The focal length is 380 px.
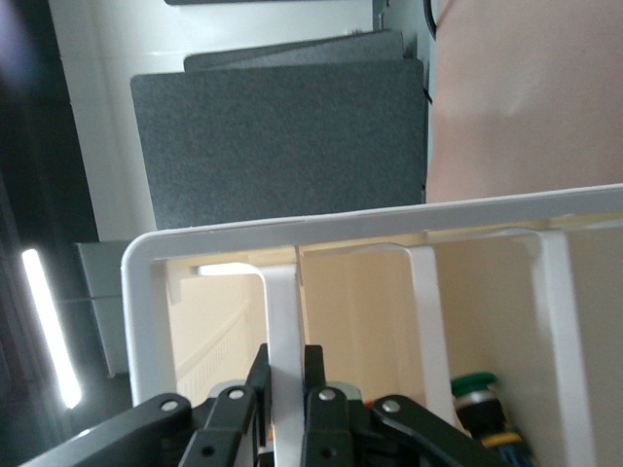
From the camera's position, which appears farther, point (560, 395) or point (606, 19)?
point (606, 19)

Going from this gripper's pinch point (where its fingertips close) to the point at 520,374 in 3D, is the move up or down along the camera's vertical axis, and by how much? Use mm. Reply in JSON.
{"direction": "down", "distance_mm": 20}

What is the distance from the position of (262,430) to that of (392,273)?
0.110 meters

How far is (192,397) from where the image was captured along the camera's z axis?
21.0cm

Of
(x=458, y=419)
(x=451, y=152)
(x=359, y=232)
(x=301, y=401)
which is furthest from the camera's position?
(x=451, y=152)

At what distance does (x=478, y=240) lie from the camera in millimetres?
229

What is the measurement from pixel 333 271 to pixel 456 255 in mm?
87

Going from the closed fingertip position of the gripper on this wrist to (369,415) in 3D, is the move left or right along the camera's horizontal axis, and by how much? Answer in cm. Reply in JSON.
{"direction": "right", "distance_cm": 2.7}

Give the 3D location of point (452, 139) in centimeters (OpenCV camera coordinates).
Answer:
(18.7, -13.3, 51.0)

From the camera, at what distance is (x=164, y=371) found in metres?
0.171

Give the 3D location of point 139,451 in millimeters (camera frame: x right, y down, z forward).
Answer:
(-46, 56, 98)

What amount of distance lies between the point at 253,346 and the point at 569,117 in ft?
1.026

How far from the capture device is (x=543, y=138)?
322 mm

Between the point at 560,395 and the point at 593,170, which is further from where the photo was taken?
the point at 593,170

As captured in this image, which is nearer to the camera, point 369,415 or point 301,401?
point 369,415

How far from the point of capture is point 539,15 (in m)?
0.317

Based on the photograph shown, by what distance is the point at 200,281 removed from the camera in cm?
22.9

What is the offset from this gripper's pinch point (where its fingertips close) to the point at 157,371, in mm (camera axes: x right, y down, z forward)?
(-60, -3, 2)

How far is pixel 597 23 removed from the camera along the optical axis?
0.260 meters

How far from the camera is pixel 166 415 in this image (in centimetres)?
10.8

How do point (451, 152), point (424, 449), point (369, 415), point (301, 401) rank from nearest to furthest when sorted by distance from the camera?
point (424, 449) < point (369, 415) < point (301, 401) < point (451, 152)

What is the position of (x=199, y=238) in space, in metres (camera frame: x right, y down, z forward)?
(-0.051, 0.001, 0.167)

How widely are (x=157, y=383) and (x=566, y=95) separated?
0.344 m

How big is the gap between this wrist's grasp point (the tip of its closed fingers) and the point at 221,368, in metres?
0.117

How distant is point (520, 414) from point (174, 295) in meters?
0.215

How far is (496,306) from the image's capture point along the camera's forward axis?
23.6cm
